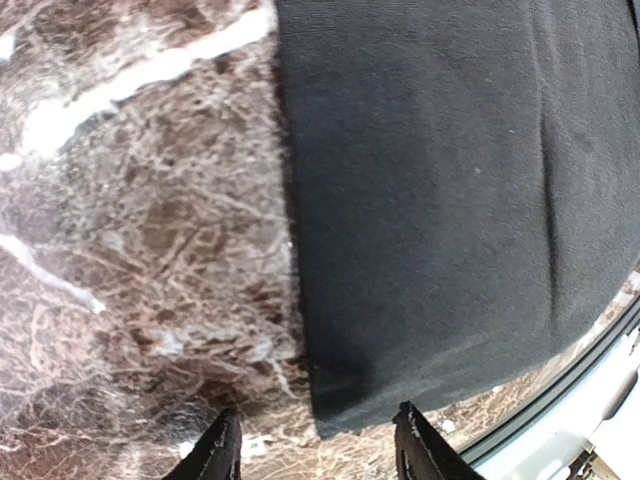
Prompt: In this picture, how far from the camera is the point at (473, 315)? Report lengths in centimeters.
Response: 11.1 centimeters

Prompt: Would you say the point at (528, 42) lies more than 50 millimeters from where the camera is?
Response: Yep

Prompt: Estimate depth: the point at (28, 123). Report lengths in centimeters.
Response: 5.2 centimeters

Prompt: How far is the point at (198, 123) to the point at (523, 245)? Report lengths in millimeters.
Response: 113 millimeters

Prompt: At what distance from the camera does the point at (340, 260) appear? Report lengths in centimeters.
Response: 8.7 centimeters

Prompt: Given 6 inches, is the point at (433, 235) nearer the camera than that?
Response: Yep

